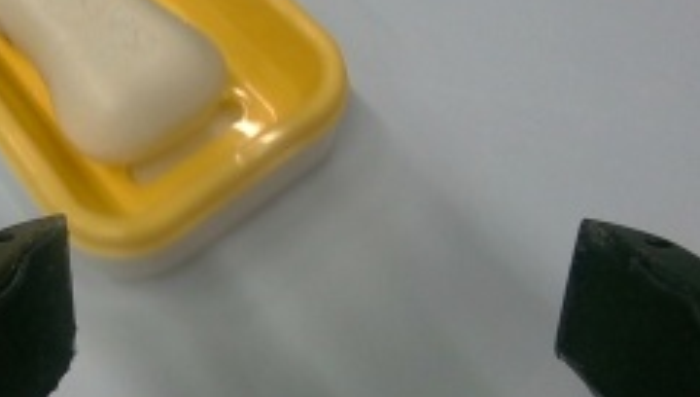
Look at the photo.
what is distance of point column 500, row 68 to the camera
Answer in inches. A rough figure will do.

9

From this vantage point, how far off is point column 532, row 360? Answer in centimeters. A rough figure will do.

19

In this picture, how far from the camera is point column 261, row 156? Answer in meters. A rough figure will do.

0.17

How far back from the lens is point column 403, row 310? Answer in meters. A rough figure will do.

0.19

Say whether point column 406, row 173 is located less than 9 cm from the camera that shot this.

no

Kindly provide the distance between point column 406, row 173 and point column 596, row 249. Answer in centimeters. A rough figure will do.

13

